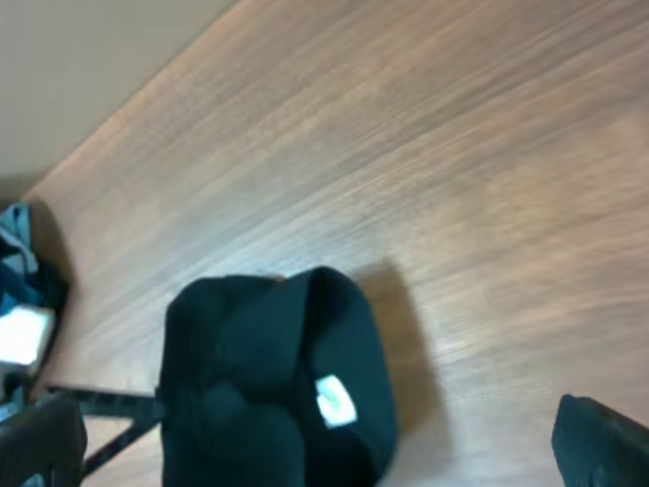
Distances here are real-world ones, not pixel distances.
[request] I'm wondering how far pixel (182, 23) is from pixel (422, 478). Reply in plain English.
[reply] The distance separating pixel (422, 478) and pixel (182, 23) is roughly 45.2 cm.
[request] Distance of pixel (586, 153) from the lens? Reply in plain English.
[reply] Pixel (586, 153) appears at a camera distance of 28.5 cm.
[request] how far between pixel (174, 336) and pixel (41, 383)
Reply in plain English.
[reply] distance from pixel (174, 336) to pixel (41, 383) is roughly 27.9 cm
